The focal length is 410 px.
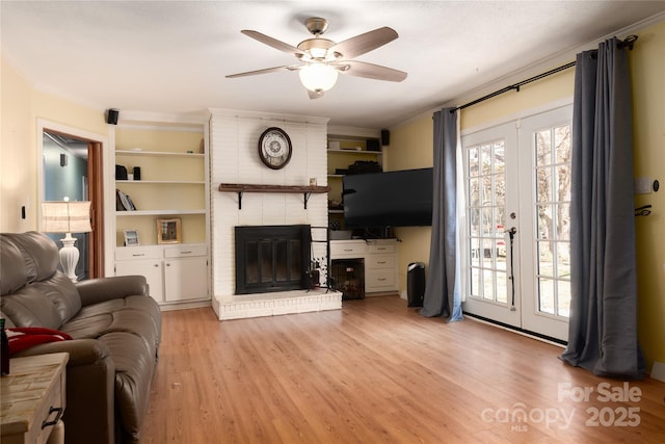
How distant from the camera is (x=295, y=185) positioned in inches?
216

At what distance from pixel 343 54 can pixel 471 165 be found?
98.5 inches

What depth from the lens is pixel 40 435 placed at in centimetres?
108

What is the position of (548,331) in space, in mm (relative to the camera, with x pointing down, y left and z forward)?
(986, -1949, 3664)

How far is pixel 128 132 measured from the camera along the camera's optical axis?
535cm

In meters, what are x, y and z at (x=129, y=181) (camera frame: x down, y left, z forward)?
(-0.51, 2.55, 5.09)

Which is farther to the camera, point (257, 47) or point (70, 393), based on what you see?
point (257, 47)

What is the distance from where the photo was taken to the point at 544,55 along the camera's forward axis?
11.4 feet

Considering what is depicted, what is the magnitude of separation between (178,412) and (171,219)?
3.47 metres

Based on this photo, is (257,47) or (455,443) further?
(257,47)

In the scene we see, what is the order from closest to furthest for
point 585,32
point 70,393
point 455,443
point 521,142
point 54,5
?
point 70,393 < point 455,443 < point 54,5 < point 585,32 < point 521,142

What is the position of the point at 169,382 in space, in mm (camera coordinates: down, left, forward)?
(1140, 1158, 2887)

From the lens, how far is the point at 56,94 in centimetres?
427

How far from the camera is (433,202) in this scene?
16.0ft

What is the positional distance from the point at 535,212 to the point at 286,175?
3.10m

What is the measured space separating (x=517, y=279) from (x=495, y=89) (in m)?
1.95

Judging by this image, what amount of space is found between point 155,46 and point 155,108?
6.49ft

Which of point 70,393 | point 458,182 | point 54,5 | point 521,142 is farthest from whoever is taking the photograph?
point 458,182

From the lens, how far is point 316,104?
4.96m

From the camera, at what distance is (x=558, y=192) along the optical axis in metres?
3.56

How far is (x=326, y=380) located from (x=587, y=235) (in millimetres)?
2257

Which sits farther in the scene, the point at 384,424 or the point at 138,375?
the point at 384,424

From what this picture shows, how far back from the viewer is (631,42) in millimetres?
2908
